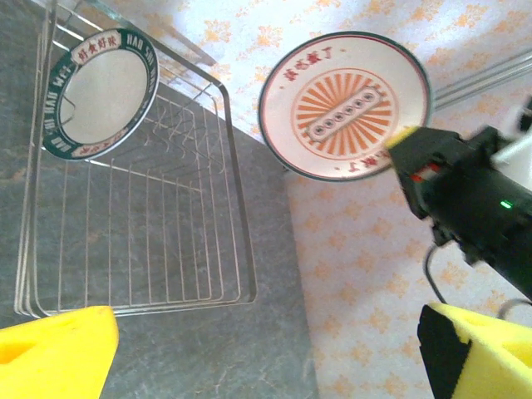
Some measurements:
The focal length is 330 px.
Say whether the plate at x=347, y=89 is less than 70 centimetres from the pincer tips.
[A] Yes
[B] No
A
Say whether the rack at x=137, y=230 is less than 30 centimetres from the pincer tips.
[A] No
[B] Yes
A
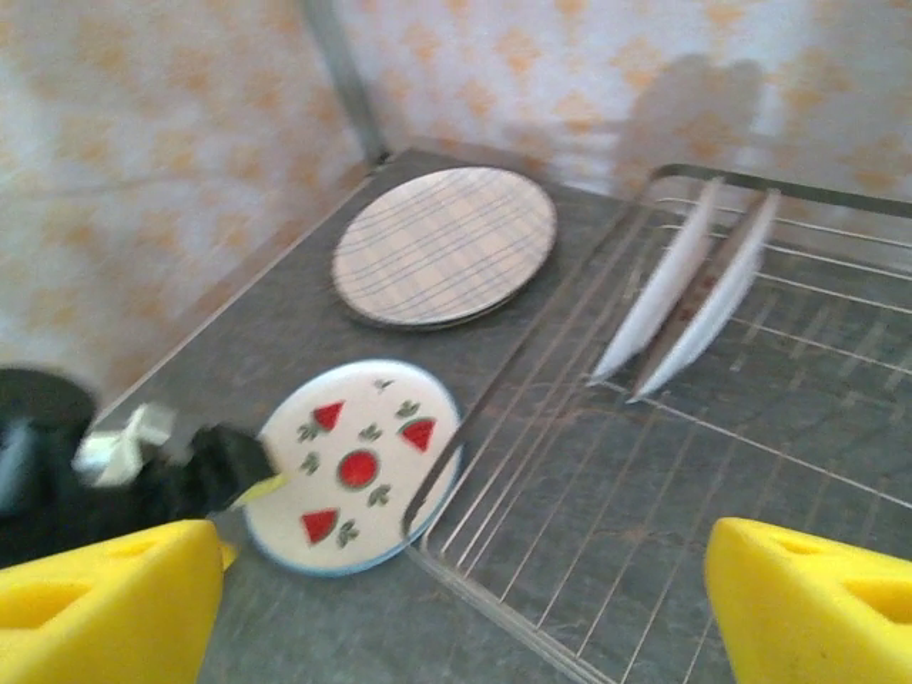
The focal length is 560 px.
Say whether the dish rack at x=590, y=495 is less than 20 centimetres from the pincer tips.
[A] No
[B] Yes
A
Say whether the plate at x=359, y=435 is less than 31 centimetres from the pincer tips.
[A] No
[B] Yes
A
